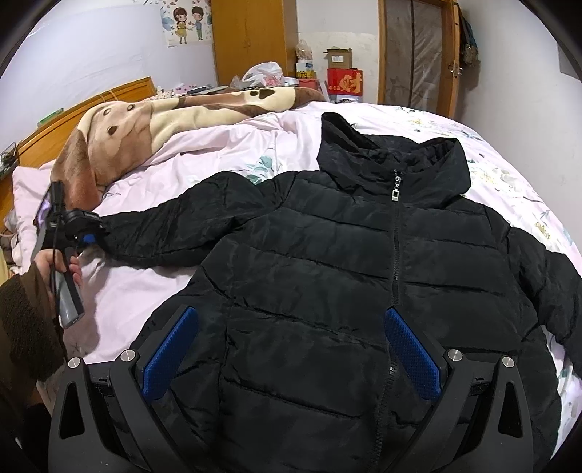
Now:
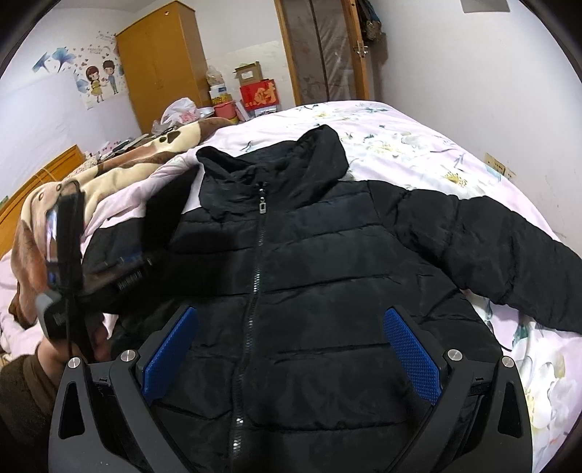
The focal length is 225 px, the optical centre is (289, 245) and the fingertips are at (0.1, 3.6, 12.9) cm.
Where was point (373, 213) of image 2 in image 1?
[491, 237]
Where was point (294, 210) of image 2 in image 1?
[425, 209]
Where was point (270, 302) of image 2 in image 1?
[415, 293]
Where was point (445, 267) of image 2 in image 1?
[537, 302]
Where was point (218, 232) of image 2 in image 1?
[349, 203]
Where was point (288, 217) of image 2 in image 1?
[420, 214]
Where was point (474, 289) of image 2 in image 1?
[549, 326]
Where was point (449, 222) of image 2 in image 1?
[543, 266]
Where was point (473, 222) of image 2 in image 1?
[556, 272]
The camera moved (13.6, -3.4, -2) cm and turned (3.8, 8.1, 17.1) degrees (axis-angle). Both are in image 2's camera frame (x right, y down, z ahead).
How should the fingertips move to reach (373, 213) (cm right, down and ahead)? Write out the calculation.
Match in image 1: (491, 237)
Lens distortion: too large to triangulate
Estimated depth ≈ 29.7 cm
Right of the camera ≈ 11.7 cm
Down from the camera ≈ -4.5 cm
Offset = (right, down, depth) - fingertips = (11.7, -4.5, 29.7) - (0.1, 3.6, 12.9) = (11.6, -8.1, 16.8) cm
Would the fingertips close on that exact spot? no
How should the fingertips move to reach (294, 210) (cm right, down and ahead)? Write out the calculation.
Match in image 1: (425, 209)
Lens distortion: too large to triangulate
Estimated depth ≈ 34.5 cm
Right of the camera = (x - centre x) × depth / focal length = (294 - 289) × 34.5 / 225 = 0.8 cm
Down from the camera = (y - centre y) × depth / focal length = (210 - 245) × 34.5 / 225 = -5.4 cm
Offset = (right, down, depth) - fingertips = (0.8, -5.4, 34.5) - (0.1, 3.6, 12.9) = (0.7, -9.0, 21.6) cm
Would the fingertips close on that exact spot? no
